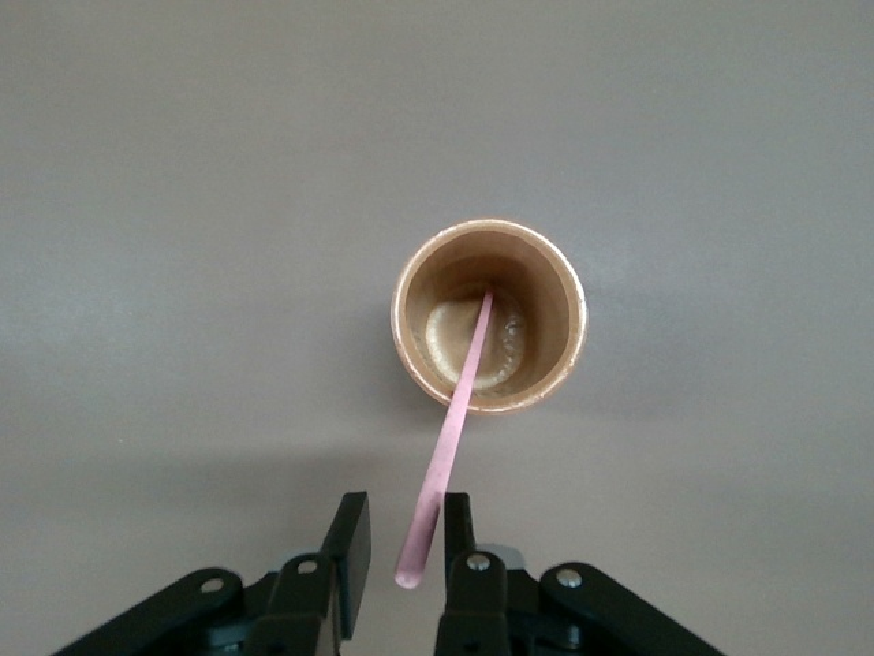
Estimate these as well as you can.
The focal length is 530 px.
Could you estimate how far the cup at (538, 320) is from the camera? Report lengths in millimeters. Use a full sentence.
The z-distance from the camera to the cup at (538, 320) is 263 millimeters.
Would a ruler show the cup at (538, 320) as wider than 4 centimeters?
yes
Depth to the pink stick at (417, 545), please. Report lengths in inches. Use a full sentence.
Measured from the camera, the pink stick at (417, 545) is 6.1 inches away.
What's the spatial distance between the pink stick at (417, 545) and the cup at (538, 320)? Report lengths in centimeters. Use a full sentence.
From the pink stick at (417, 545) to the cup at (538, 320) it is 13.9 centimeters.
